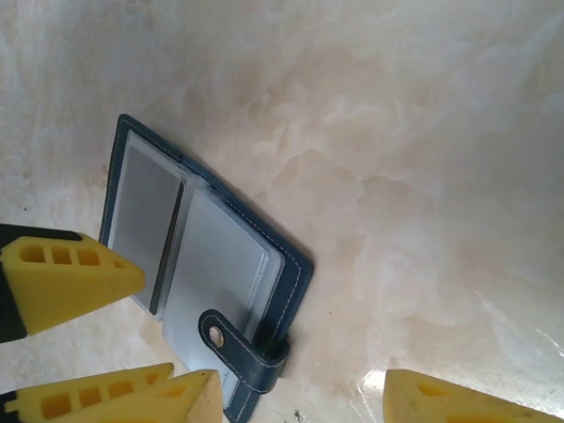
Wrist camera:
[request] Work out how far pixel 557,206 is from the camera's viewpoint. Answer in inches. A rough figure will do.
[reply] approximately 4 in
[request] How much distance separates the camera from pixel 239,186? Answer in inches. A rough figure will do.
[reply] approximately 8 in
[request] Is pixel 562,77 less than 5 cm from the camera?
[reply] no
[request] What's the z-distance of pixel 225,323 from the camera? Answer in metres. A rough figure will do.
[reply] approximately 0.18 m
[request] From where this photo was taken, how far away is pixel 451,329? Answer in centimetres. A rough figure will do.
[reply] approximately 13 cm
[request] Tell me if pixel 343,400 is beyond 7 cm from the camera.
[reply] yes
